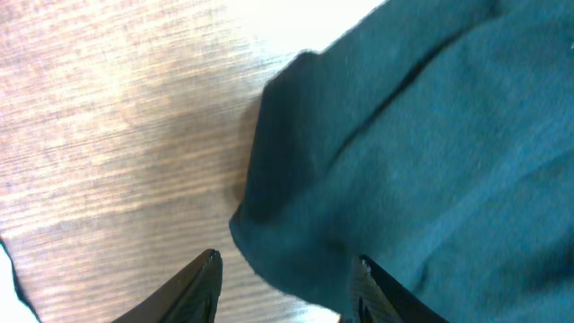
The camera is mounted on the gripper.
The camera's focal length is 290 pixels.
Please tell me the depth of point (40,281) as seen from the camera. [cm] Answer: 15.9
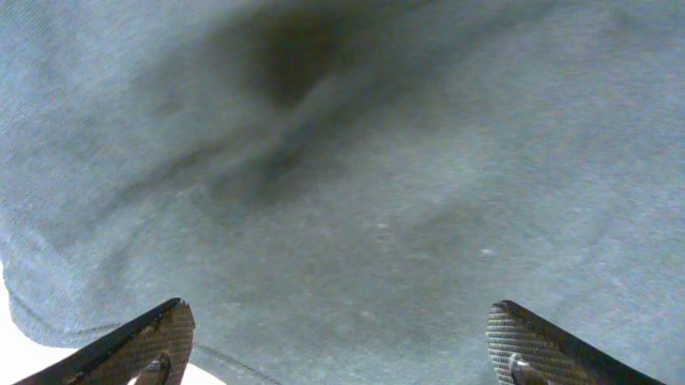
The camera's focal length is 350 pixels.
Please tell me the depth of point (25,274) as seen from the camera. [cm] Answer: 16.3
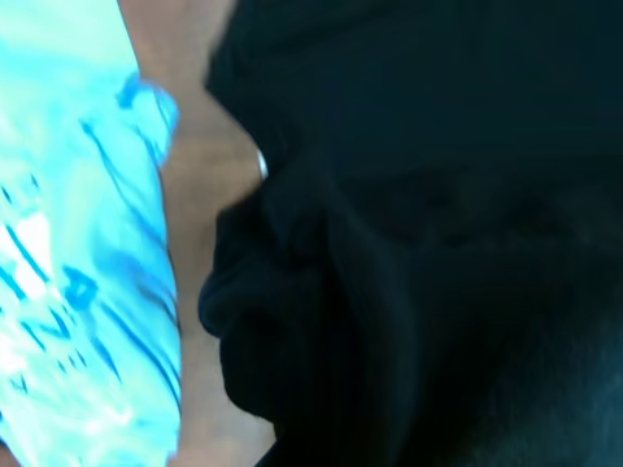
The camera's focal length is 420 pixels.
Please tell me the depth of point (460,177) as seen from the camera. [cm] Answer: 35.2
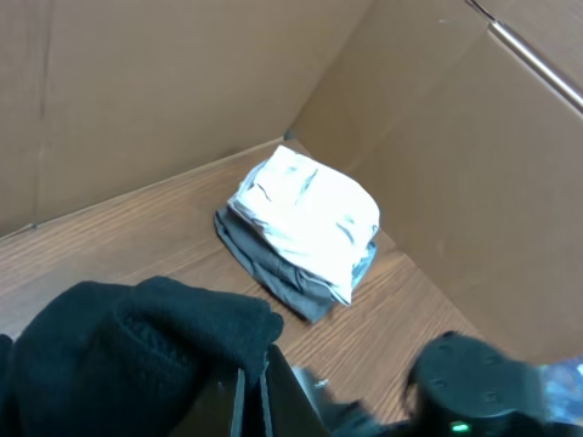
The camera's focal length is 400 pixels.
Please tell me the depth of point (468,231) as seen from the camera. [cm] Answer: 88.3
